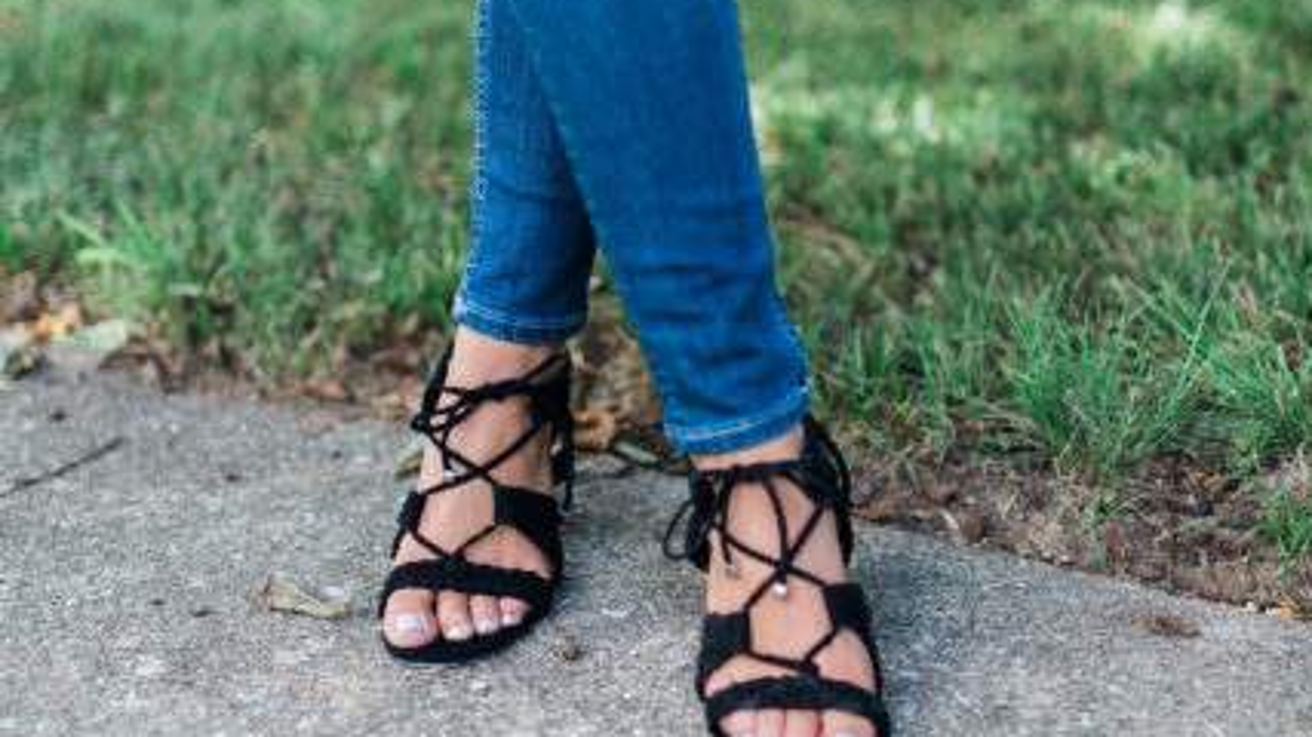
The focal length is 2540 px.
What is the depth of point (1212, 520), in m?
1.485
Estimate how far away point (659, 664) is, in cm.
135.9
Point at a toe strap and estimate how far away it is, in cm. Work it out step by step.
Pixel: (797, 701)
Edge pixels: (708, 698), (883, 704)
Size in pixels = √((883 - 708)² + (704 - 698)²) = 175 px
True size ≈ 8.9 cm
Depth = focal length · true size / size in pixels = 2540 · 8.9 / 175 = 129.2 cm
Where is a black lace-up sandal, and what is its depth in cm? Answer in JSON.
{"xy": [775, 584], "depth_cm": 133.3}
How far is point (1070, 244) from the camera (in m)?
1.809
